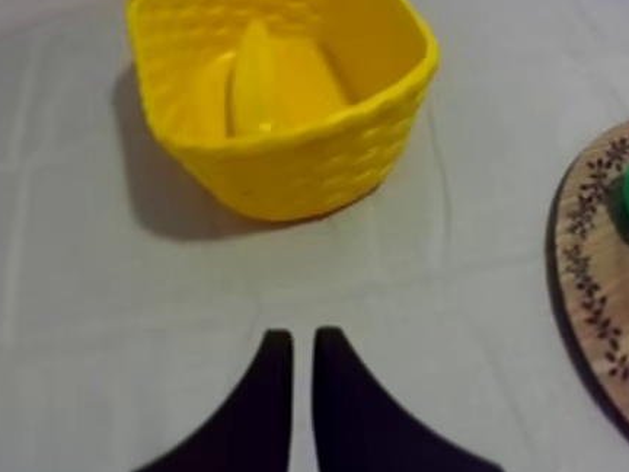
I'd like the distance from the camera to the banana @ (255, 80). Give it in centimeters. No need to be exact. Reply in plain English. Roughly 48cm from the viewpoint.
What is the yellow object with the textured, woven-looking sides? A basket
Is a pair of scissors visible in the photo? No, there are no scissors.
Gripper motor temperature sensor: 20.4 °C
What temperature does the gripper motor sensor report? The gripper motor temperature sensor reports 20.4 °C.
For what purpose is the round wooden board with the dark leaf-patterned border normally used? Serving or presenting food
